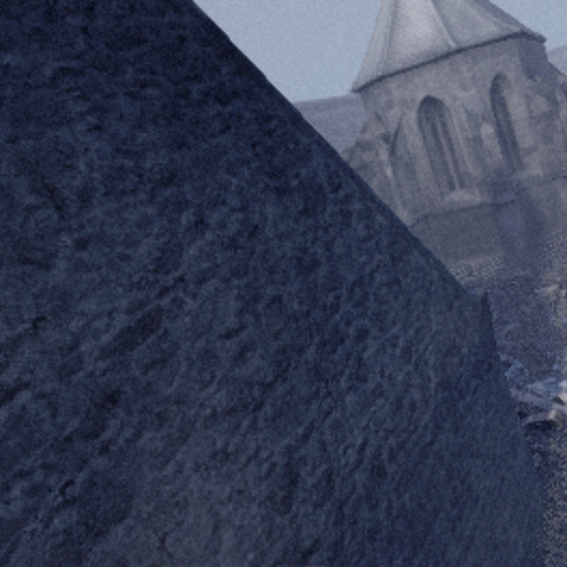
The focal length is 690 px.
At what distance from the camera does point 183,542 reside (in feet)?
13.3

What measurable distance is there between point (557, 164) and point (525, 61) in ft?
13.4

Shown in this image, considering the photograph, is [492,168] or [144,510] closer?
[144,510]

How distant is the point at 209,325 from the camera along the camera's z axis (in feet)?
14.7

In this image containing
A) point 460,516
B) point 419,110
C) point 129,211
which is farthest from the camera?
point 419,110

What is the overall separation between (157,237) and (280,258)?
1255 millimetres

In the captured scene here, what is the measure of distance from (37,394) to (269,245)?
2.13 metres

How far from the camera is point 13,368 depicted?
132 inches

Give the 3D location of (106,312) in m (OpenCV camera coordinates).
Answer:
(-0.91, 0.12, 3.82)

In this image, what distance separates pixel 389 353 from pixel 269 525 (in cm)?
225

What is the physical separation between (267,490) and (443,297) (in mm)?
3823

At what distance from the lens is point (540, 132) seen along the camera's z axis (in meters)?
23.2

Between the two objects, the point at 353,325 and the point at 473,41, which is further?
the point at 473,41

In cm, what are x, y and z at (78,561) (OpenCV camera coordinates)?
(-91, 123, 352)

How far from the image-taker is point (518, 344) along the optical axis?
1549 cm

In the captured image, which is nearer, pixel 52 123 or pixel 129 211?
pixel 52 123

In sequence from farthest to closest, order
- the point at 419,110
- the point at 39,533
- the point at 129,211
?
the point at 419,110, the point at 129,211, the point at 39,533

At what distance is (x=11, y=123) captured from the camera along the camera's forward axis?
3487mm

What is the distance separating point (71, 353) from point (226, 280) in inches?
50.9

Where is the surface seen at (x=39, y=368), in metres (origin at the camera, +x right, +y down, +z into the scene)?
(-1.11, 0.36, 3.46)

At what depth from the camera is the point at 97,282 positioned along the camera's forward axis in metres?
3.80

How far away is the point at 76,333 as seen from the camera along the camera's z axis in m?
3.65

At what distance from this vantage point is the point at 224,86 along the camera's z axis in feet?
16.3
